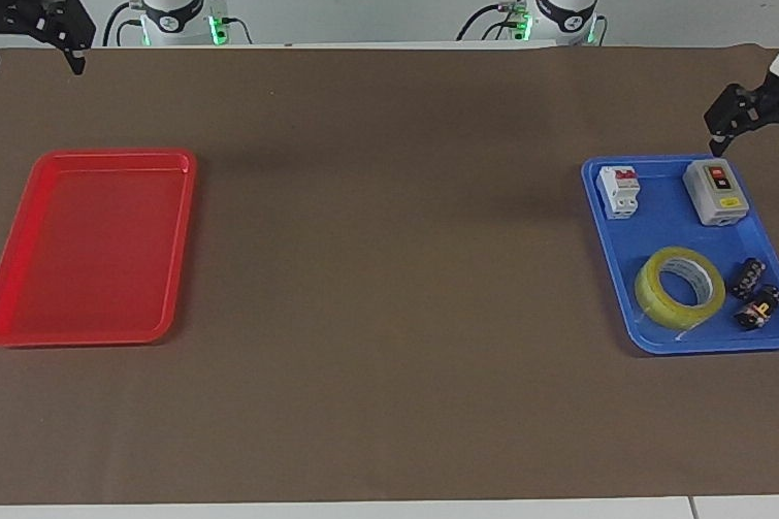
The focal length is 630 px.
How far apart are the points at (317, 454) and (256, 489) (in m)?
0.08
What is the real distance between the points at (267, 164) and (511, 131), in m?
0.43
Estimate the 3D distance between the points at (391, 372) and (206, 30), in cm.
83.1
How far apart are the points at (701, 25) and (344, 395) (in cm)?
180.2
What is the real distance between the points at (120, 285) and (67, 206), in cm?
17.8
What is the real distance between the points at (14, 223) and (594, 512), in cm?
91.4
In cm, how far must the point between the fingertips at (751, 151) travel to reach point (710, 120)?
8.7
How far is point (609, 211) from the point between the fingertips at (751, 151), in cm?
27.0
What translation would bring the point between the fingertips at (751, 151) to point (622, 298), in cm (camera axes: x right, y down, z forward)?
-10.0, 20.9, 14.6
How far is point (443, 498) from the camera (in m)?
0.79
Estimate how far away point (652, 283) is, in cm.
91.4
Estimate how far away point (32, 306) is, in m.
0.92
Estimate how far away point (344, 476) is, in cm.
79.7
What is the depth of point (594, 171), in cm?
104.5
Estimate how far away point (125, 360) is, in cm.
87.8
